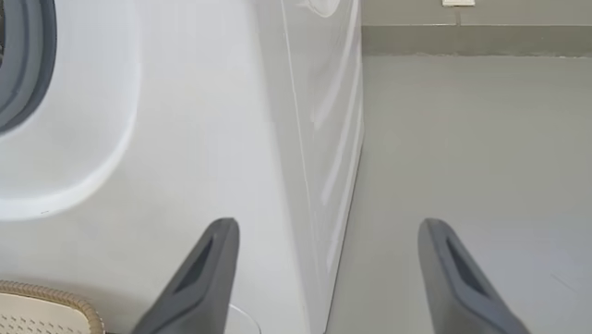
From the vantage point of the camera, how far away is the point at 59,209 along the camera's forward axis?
1.263ft

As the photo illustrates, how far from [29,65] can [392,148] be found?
565 mm

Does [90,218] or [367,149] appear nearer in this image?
[90,218]

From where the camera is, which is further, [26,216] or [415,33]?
[415,33]

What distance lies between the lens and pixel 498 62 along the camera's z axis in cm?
92.1

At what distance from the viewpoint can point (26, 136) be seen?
1.192 ft

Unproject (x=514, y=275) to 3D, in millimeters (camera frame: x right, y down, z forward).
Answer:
(268, 132, 542)

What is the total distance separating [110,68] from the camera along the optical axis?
0.981 ft

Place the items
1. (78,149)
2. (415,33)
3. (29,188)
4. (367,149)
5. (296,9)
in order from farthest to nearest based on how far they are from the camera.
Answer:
1. (415,33)
2. (367,149)
3. (29,188)
4. (78,149)
5. (296,9)

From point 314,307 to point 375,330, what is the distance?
0.115m

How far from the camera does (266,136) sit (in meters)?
0.287

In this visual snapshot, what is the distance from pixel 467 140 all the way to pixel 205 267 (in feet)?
2.413

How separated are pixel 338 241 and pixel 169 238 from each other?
0.820 ft

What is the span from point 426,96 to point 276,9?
2.134 ft

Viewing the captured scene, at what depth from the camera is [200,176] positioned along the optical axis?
32.2 cm

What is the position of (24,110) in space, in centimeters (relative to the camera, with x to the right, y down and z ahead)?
(-20.5, -4.3, 34.5)

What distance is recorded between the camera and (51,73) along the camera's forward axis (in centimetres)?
31.8

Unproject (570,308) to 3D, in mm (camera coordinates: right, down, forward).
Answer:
(312, 161, 499)

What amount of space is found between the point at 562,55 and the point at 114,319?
0.938 metres

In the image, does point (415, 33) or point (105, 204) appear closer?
point (105, 204)

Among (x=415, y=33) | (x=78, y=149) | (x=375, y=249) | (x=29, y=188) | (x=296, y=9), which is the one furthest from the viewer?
(x=415, y=33)

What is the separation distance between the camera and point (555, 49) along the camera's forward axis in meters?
0.896

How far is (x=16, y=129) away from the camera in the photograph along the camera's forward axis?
0.361 meters
